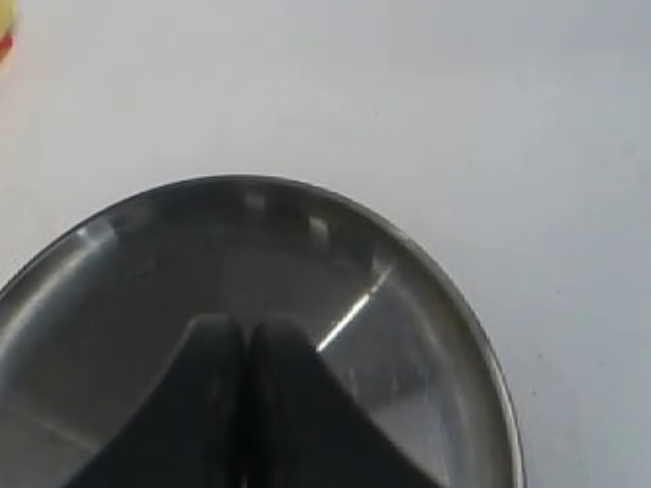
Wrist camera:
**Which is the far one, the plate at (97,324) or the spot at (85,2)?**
spot at (85,2)

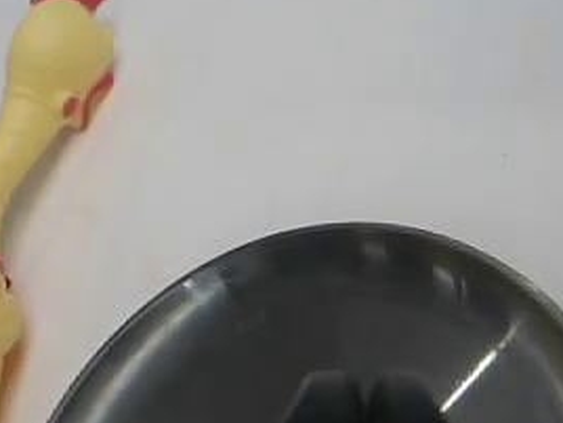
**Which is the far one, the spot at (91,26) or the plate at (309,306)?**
spot at (91,26)

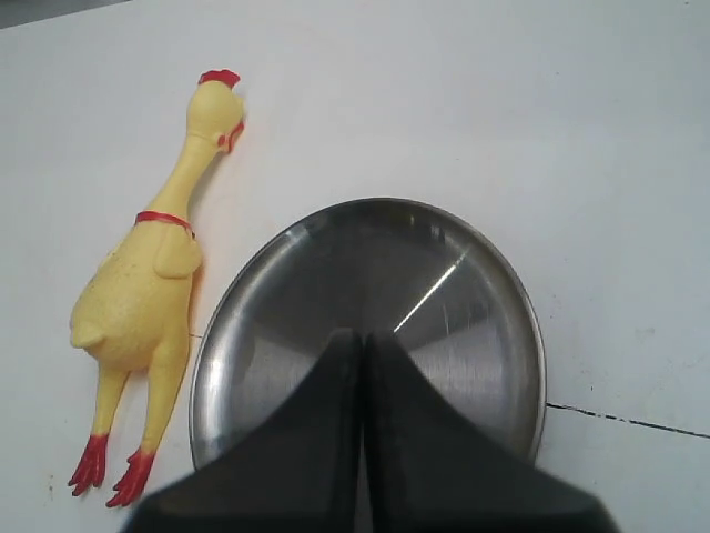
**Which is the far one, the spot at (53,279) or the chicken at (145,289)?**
spot at (53,279)

